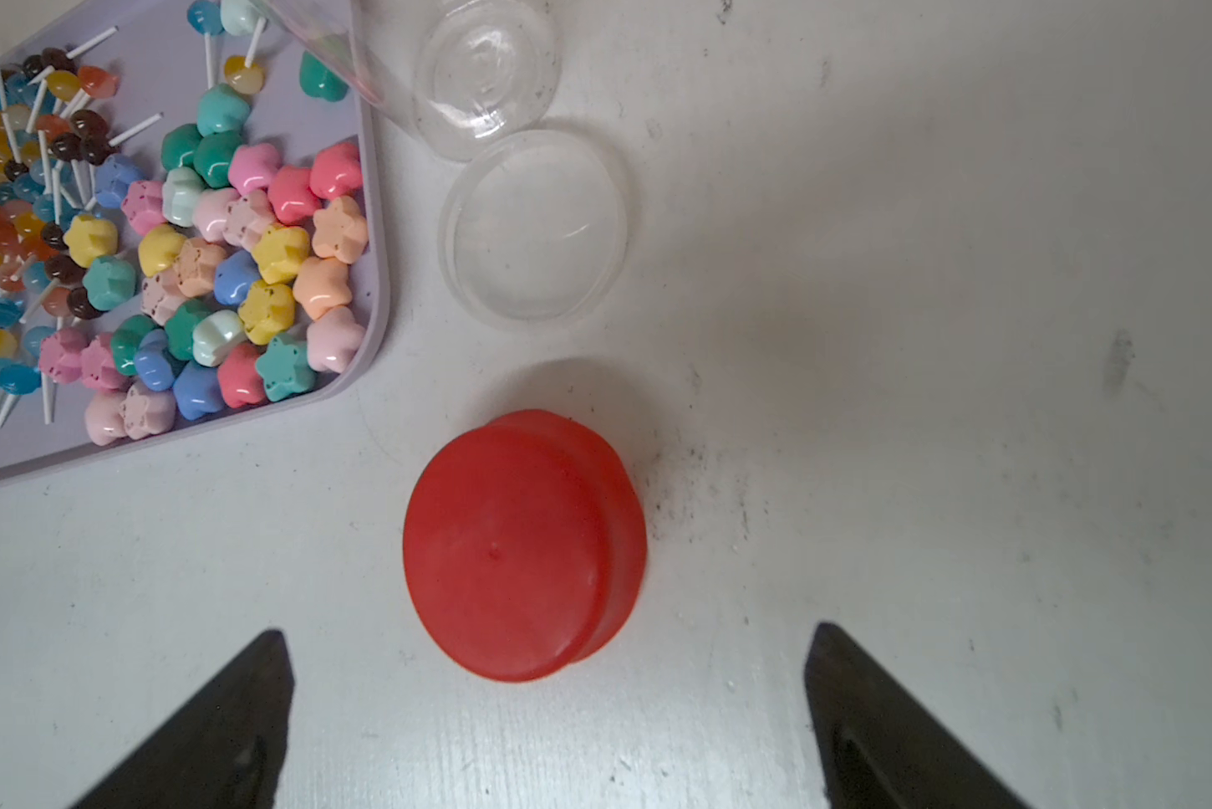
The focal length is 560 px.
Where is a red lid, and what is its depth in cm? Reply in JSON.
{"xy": [521, 543], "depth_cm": 15.5}
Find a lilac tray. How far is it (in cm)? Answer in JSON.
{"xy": [3, 453], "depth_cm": 28.4}
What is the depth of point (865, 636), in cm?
14.9
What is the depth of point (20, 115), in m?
0.304
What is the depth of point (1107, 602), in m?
0.133
